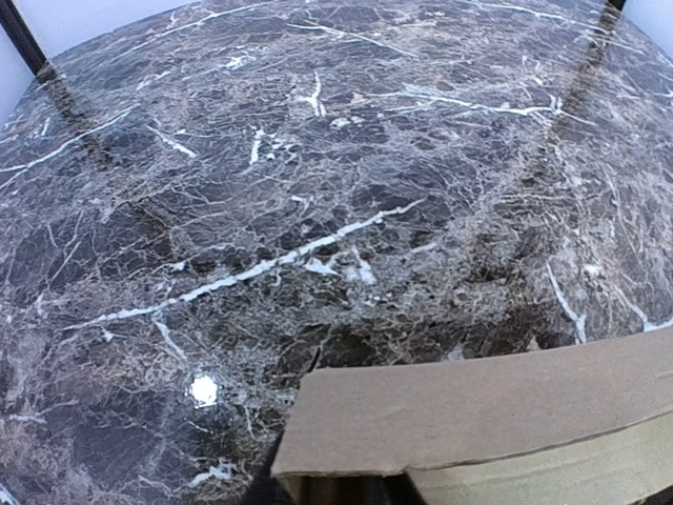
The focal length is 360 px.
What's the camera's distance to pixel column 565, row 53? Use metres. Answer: 0.334 metres.
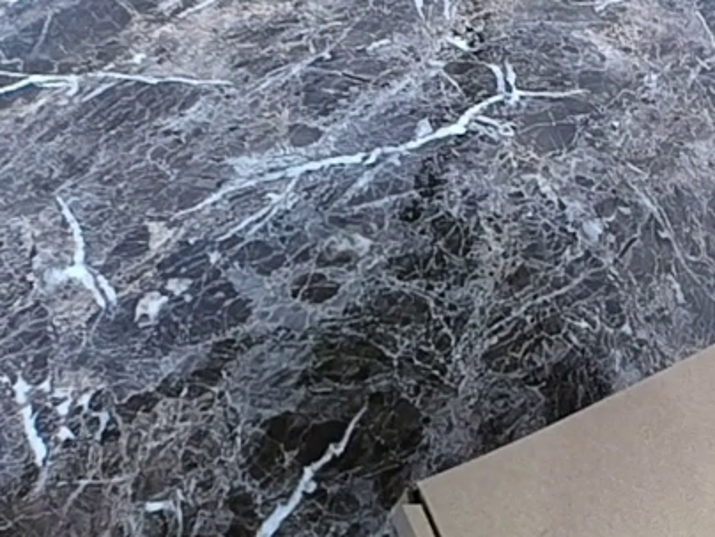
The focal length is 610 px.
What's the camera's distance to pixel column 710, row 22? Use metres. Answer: 0.372 metres.
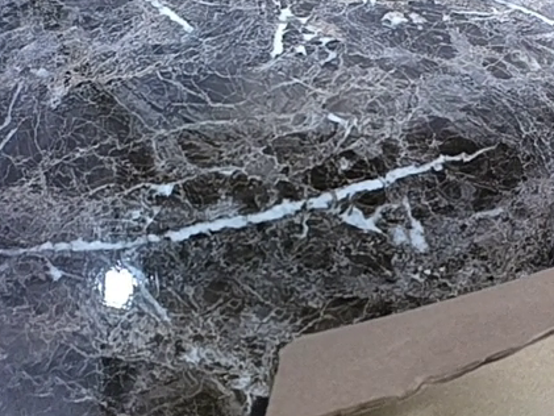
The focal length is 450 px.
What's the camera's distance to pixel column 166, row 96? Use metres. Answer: 0.238 metres.
